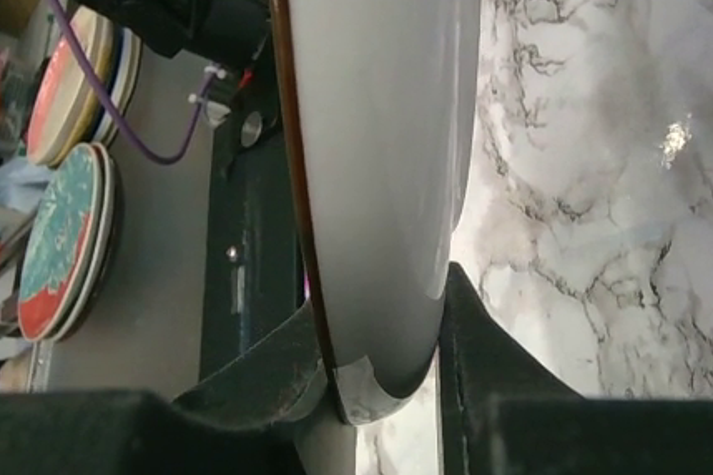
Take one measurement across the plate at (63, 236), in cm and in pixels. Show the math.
True span ≈ 21.2 cm
Edges: (37, 339), (86, 145)
Span in pixels = √((86 − 37)² + (339 − 145)²) = 200 px
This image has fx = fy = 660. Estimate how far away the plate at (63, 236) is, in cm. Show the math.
Depth = focal length × true span ÷ span in pixels = 660 × 21.2 ÷ 200 = 70.0 cm
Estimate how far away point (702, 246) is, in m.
0.25
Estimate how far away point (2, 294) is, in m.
0.98
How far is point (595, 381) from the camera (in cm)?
26.7
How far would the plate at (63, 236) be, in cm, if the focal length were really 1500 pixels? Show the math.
Depth = focal length × true span ÷ span in pixels = 1500 × 21.2 ÷ 200 = 159.0 cm
